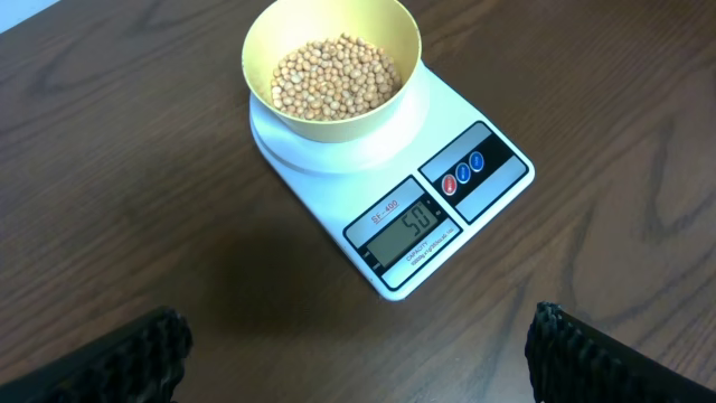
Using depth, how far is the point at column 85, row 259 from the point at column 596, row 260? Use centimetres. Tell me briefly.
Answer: They're about 38.2 centimetres apart.
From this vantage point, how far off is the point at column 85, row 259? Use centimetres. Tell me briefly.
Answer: I'd estimate 27.7 centimetres.
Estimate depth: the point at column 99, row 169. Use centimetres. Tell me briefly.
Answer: It's about 30.7 centimetres away.
